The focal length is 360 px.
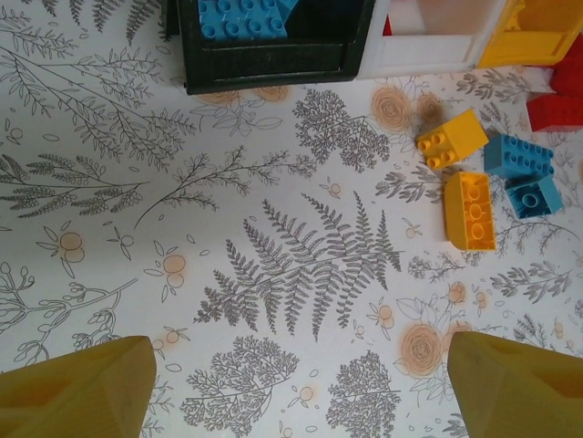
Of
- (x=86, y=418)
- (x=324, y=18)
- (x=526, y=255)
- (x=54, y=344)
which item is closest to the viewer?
(x=86, y=418)

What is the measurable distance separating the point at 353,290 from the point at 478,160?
0.18 m

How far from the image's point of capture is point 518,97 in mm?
360

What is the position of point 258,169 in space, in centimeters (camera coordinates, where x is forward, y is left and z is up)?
(24.7, 2.5, 3.5)

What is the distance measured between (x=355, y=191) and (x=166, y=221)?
0.14 m

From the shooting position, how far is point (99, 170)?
0.691 ft

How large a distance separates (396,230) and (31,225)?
24.3 centimetres

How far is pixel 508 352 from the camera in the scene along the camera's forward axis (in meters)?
0.08

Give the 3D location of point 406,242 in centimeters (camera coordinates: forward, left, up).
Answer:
(28.3, -8.9, -1.8)

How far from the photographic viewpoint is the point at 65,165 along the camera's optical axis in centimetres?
20.4

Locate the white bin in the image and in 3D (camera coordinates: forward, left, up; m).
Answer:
(428, 58), at (0.271, -0.103, 0.124)

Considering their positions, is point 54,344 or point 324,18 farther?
point 324,18

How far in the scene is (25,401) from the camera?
0.228ft

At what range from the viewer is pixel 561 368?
0.232ft

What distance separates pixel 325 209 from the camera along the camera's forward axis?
0.26 metres

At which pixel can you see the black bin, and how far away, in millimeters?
(274, 63), 220 millimeters

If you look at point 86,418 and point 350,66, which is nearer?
point 86,418

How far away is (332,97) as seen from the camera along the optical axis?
0.28 m

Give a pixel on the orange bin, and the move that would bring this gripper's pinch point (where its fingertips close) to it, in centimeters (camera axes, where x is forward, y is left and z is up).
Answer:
(533, 41), offset (22.2, -21.3, 19.4)

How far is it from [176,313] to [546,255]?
34.0 cm
